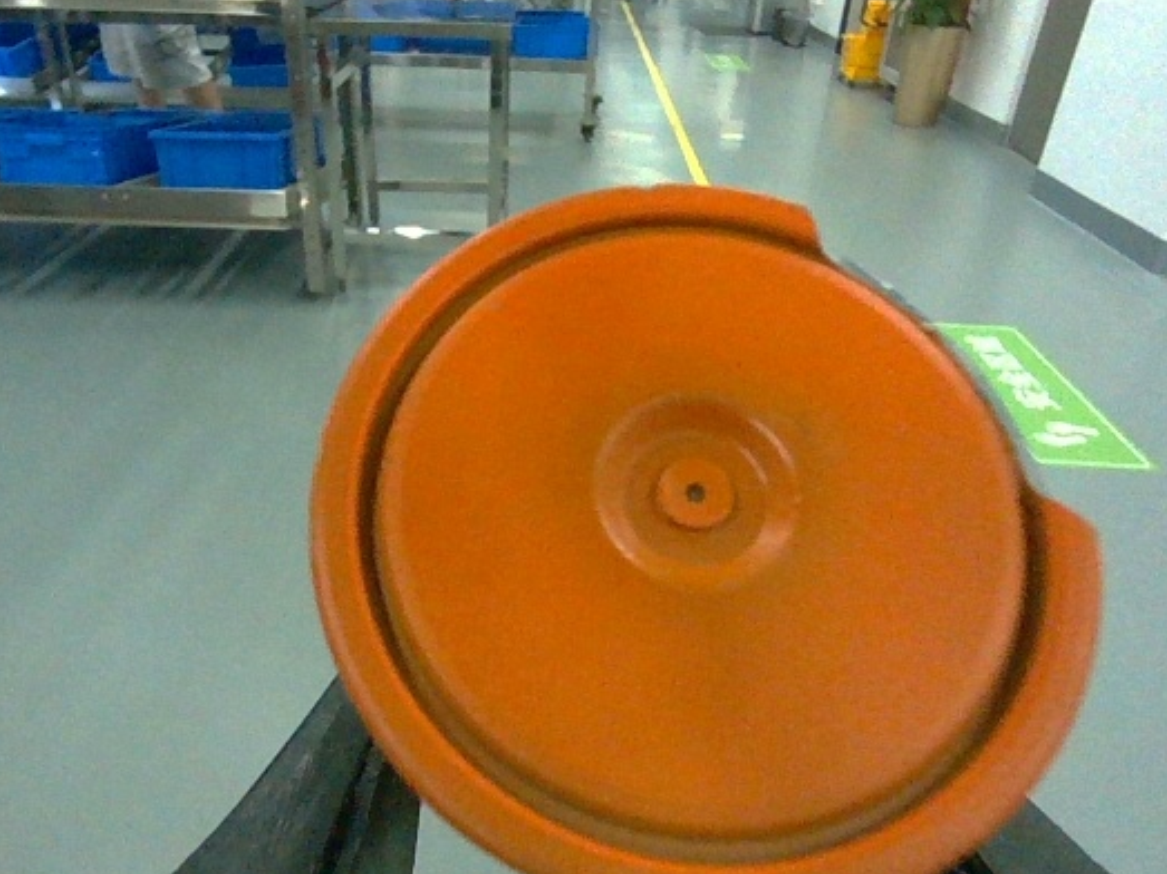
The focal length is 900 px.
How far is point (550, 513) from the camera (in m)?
0.068
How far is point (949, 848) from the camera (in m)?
0.063
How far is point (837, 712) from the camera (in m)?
0.066
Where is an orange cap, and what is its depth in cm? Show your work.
Location: (706, 605)
Opposite edges: (422, 793), (950, 354)
Size in the image = sqrt((950 - 422)**2 + (793 - 354)**2) = 687 px
Actual size ~ 5.1 cm
Depth = focal length * actual size / size in the image = 900 * 5.1 / 687 = 6.7 cm
